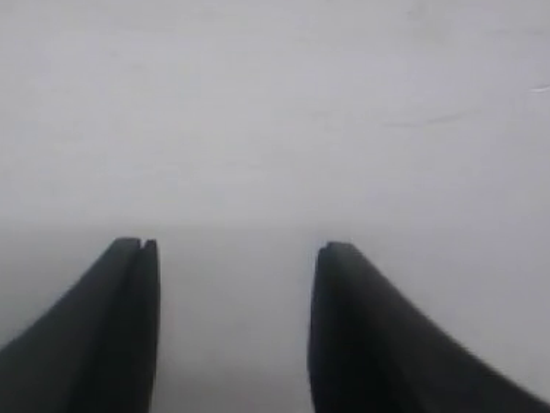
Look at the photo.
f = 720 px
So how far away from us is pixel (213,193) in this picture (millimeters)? Its depth is about 281 mm.
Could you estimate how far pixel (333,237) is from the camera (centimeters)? Estimated at 29.0 cm.
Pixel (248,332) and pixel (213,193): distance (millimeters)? About 55 mm.
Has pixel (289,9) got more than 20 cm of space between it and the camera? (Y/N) Y
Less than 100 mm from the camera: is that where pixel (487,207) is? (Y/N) N
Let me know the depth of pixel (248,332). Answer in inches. It's about 11.2 in away.
